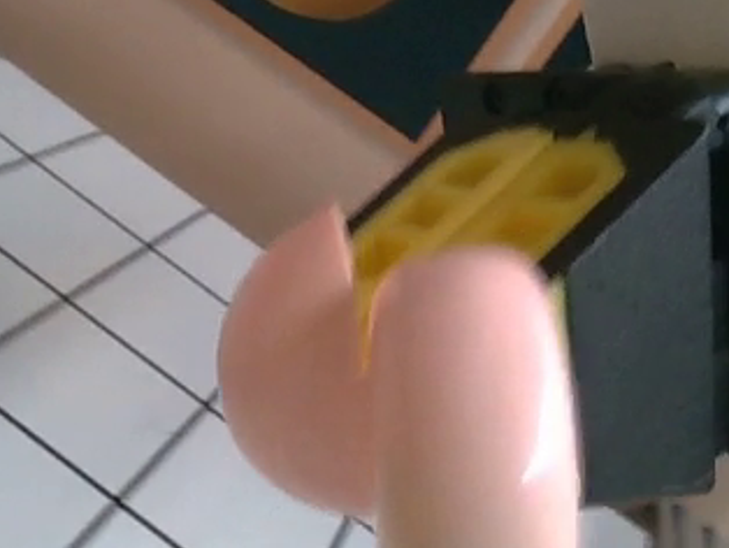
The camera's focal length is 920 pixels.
What depth does the camera see the spot at pixel (x=491, y=101) at (mm)?
192 millimetres

Report the depth value at the spot at pixel (x=300, y=395). In mm, please.
103 millimetres

Where along the depth axis is the spot at pixel (x=47, y=388), counting from the camera (mm)?
446 millimetres

Of the spot at pixel (x=117, y=289) and the spot at pixel (x=414, y=89), which one is farther from the camera?
The spot at pixel (x=414, y=89)

Estimate the distance between the camera and the spot at pixel (x=614, y=521). In mm, please.
659 millimetres

How far does the spot at pixel (x=335, y=182) lie from the point of view of this shot (mm)?
732 millimetres

I want to know how far the spot at pixel (x=47, y=388) is from the spot at pixel (x=117, y=289). In mm, please.
108 millimetres

